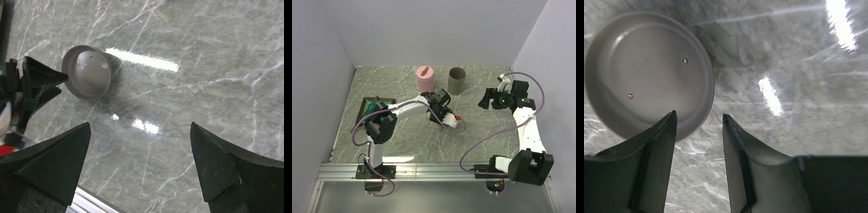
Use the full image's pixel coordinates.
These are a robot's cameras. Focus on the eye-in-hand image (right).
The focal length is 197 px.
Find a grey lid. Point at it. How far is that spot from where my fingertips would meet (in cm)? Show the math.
Where the fingertips would meet: at (699, 117), depth ~ 14.9 cm
Grey lid: at (648, 73), depth ~ 18.8 cm
Ahead = object depth - fingertip depth = 18.8 - 14.9 = 3.9 cm
Right of the fingertips ~ -5.1 cm
Down from the fingertips ~ -3.8 cm
Straight-line distance = sqrt(ahead**2 + right**2 + down**2) = sqrt(3.9**2 + (-5.1)**2 + (-3.8)**2) = 7.5 cm
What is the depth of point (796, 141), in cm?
19.5
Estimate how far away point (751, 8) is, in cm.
14.4
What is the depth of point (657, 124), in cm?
11.7
